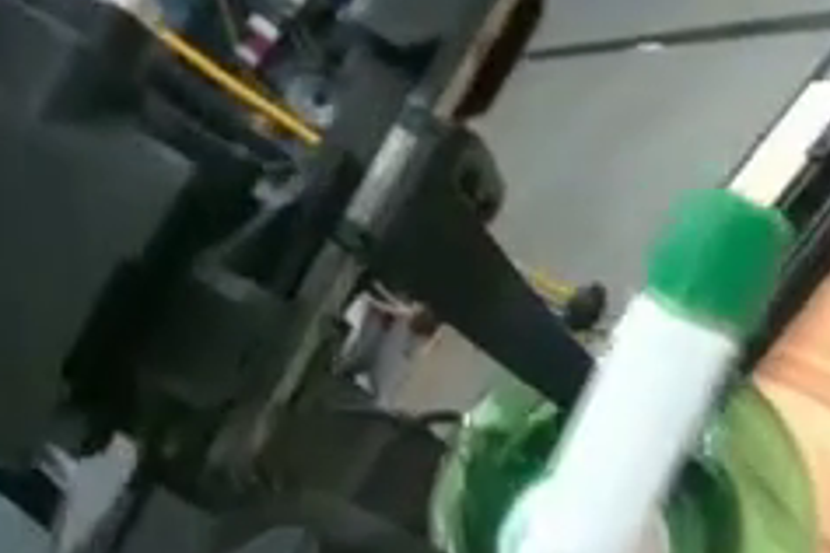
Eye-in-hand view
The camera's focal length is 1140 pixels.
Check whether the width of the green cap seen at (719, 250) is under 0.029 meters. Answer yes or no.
Yes
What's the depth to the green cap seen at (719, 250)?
Around 0.134 meters.
